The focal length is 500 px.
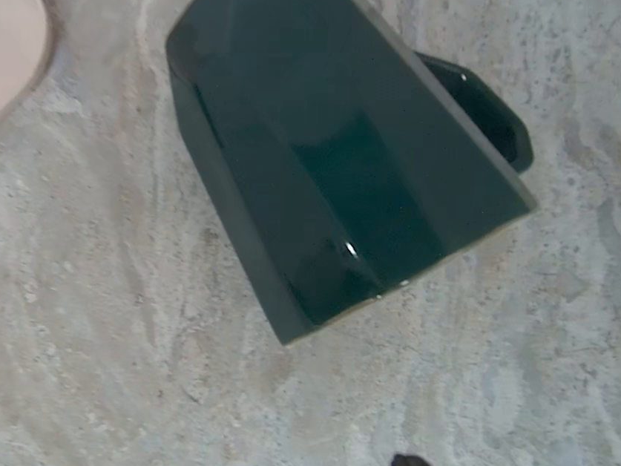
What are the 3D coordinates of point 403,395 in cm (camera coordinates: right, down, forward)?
(3.3, 5.9, 22.2)

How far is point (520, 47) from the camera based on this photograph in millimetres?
236

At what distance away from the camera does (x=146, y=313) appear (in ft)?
0.729

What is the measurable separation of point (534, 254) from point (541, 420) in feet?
0.188

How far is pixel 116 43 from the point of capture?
0.234 meters

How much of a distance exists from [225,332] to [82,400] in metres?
0.074

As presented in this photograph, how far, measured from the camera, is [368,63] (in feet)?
0.521

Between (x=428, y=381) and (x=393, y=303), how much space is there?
1.17 inches

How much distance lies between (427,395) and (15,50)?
0.247m

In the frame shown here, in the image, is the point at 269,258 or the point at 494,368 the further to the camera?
the point at 494,368

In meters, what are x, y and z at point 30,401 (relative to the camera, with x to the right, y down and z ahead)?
(-0.132, 0.076, 0.217)

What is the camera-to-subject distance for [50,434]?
0.216 meters

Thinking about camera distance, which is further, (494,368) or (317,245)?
(494,368)

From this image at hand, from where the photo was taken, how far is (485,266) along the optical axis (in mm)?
228

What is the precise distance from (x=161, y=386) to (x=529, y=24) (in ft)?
0.697

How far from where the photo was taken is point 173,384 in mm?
220

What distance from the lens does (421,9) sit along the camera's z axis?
237 millimetres

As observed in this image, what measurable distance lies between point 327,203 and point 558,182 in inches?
4.79

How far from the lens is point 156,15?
23.6cm

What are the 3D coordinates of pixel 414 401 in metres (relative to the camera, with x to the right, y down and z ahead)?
(0.037, 0.061, 0.222)

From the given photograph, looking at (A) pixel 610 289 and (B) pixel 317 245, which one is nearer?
(B) pixel 317 245
